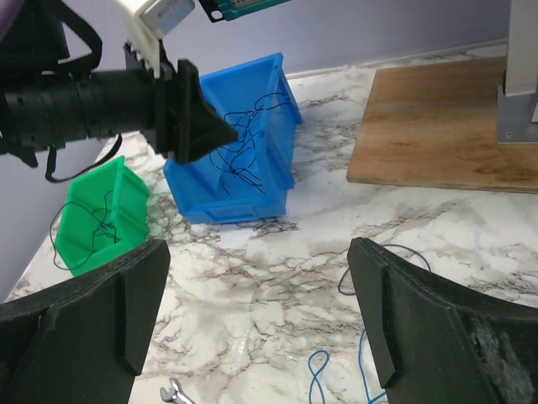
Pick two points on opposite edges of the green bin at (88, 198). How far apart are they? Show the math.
Actual size ≈ 16.8 cm
Opposite edges: (56, 239), (149, 191)
Size in pixels = sqrt((149 - 56)^2 + (239 - 191)^2) = 105 px
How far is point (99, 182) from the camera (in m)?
0.598
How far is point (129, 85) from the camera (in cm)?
28.4
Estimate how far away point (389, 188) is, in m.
0.429
